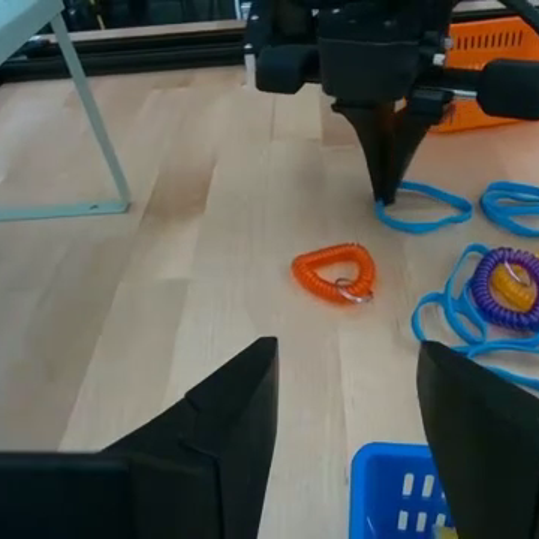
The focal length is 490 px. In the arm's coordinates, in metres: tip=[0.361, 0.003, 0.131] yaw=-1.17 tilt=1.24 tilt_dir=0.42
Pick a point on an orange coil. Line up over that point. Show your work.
Orange coil: pixel (334, 273)
Where the gripper would land: (346, 519)
Gap right in the picture ≈ 0.004 m
Gap up in the picture ≈ 0.171 m
Picture right, in the arm's axes = (cos(yaw), sin(yaw)) = (cos(-1.17), sin(-1.17)) = (0.390, -0.921)
Picture up, in the arm's axes = (-sin(yaw), cos(yaw)) = (0.921, 0.390)
Move = gap right * picture right + gap up * picture up = 0.004 * (0.390, -0.921) + 0.171 * (0.921, 0.390) = (0.159, 0.063) m
Target = tip + move = (0.361, 0.003) + (0.159, 0.063) = (0.520, 0.066) m
Distance to move = sqrt(0.159^2 + 0.063^2) = 0.171 m
Already lined up (within 0.02 m)? 0.171 >= 0.02, so no
